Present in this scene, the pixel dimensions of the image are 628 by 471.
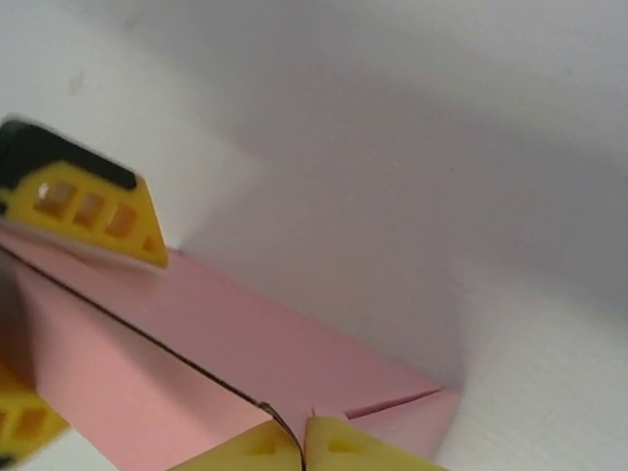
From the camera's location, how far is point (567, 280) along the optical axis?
18.8 cm

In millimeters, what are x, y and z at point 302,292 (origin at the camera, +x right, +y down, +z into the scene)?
(-5, 25, 230)

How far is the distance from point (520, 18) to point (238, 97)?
0.131 meters

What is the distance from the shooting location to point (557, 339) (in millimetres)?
186

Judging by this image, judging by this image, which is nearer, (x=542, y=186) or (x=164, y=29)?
(x=542, y=186)

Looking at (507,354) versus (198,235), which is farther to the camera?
(198,235)

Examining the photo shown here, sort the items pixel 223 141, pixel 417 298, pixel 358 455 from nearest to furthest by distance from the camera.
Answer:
pixel 358 455
pixel 417 298
pixel 223 141

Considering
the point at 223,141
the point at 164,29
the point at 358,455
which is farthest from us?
the point at 164,29

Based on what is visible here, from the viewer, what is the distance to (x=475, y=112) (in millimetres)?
212

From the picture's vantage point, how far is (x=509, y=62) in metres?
0.210

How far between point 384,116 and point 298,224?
0.059 metres

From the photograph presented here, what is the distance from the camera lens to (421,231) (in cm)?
21.3

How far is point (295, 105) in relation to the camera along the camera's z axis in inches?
9.77

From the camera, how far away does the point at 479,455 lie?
0.621 ft

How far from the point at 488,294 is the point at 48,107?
0.283m

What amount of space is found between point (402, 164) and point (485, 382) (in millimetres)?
90

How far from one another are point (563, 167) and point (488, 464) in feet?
0.358

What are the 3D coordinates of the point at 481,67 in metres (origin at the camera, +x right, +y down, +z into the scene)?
(0.066, -0.067, 0.214)

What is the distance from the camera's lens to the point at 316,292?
0.227 meters

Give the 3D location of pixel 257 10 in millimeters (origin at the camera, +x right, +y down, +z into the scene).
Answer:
(-29, -114, 268)

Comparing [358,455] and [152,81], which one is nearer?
[358,455]

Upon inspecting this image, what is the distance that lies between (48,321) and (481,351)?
5.69 inches

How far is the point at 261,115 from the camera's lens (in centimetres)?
25.6
